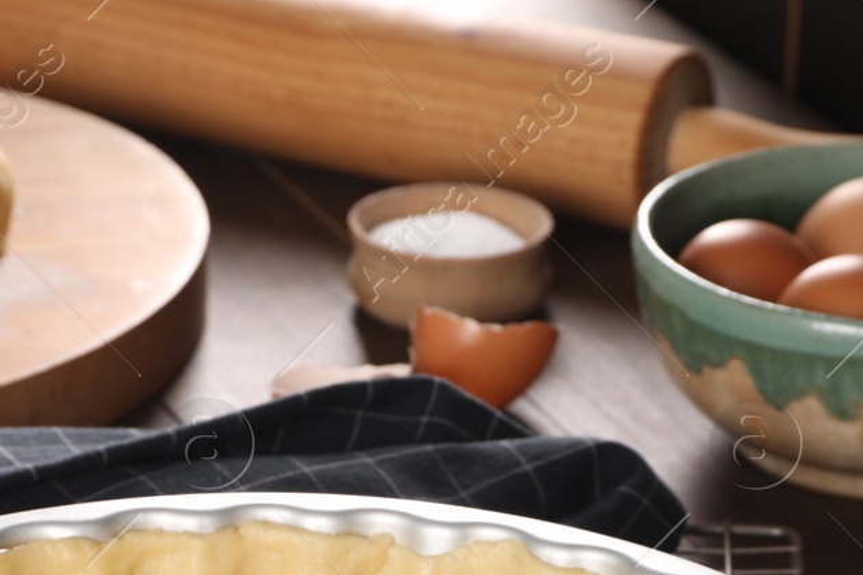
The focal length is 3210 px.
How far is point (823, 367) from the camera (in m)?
0.856
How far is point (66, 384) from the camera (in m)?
0.931
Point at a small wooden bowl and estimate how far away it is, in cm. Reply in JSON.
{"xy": [449, 275], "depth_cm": 99.3}
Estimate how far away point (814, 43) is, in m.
1.174
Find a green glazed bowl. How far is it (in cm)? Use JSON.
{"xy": [818, 359], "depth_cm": 85.5}
